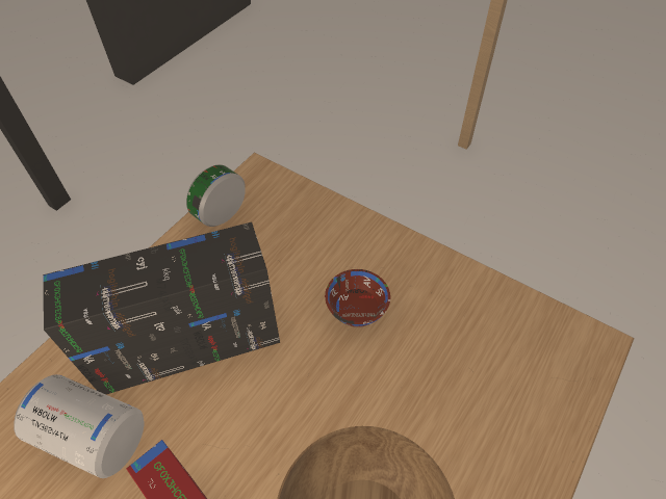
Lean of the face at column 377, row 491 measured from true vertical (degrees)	90 deg
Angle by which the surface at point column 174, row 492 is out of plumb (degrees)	90 deg
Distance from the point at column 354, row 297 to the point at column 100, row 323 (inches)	12.3 in
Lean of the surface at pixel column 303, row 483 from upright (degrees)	28 deg
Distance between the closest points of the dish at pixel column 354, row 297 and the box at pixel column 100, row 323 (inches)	2.6 in
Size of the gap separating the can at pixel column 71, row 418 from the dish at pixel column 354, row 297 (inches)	9.5 in
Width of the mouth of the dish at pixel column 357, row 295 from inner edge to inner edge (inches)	3.0 in
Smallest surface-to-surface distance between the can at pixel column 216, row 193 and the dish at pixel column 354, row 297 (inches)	7.7 in
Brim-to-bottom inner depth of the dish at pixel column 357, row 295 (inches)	1.0 in
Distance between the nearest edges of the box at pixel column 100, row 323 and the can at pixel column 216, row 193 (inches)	5.1 in
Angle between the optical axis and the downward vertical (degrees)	37 deg
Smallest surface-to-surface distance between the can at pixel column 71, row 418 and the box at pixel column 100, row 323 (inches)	0.2 in
